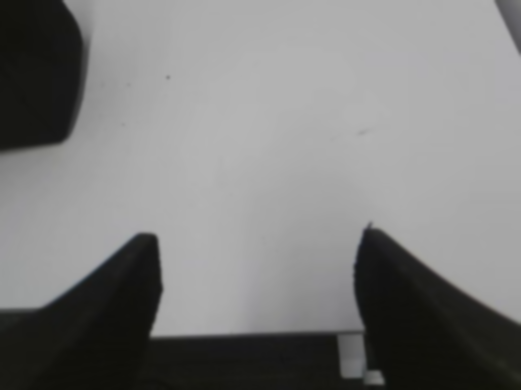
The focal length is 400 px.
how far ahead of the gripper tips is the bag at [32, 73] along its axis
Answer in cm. 28.7
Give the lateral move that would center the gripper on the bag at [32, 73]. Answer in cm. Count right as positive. -20.4
